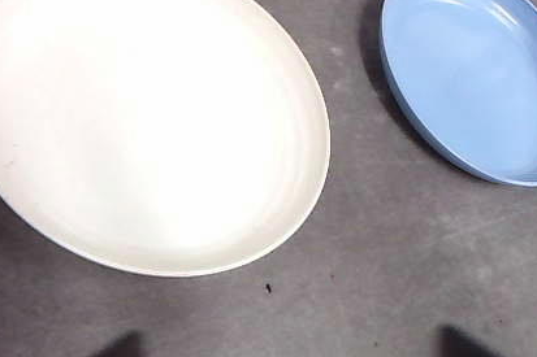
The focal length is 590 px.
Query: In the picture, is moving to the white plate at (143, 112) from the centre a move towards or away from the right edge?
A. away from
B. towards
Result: A.
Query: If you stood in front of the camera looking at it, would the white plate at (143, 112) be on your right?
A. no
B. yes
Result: B.
